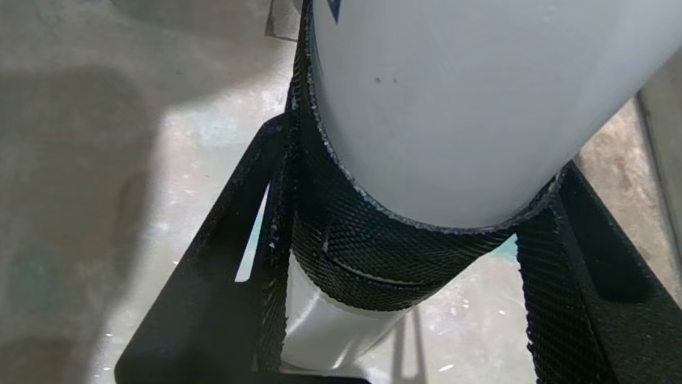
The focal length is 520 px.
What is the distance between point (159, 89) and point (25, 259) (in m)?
0.116

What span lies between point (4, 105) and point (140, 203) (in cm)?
9.4

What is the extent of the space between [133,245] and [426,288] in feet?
0.663

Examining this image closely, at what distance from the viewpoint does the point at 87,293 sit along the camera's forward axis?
0.255 meters

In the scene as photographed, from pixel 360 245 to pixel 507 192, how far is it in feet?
0.102

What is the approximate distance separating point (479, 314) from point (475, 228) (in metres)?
0.201

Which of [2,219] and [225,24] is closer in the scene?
[2,219]

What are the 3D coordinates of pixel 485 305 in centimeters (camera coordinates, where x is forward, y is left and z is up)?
(27.6, -7.6, -6.0)

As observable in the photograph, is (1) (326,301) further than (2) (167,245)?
No

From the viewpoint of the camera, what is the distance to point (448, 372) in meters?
0.257

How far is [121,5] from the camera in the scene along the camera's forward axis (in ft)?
1.064

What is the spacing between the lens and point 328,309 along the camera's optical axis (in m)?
0.133

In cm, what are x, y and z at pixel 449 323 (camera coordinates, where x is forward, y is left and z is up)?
(26.7, -5.5, -6.7)

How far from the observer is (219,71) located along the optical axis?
319mm

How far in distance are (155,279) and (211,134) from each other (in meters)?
0.087

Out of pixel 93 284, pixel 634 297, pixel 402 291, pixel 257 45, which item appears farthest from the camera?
pixel 257 45

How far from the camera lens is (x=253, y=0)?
34.8 centimetres

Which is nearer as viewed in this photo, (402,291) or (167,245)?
(402,291)

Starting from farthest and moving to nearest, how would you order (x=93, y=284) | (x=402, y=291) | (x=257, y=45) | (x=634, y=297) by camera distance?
(x=257, y=45), (x=93, y=284), (x=402, y=291), (x=634, y=297)

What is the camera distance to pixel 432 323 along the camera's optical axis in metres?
0.265

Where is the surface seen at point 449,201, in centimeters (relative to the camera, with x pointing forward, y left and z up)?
(7.8, -1.6, -0.1)

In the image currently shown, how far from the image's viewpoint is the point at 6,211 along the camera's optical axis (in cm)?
26.1

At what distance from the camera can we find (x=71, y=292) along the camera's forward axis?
254mm
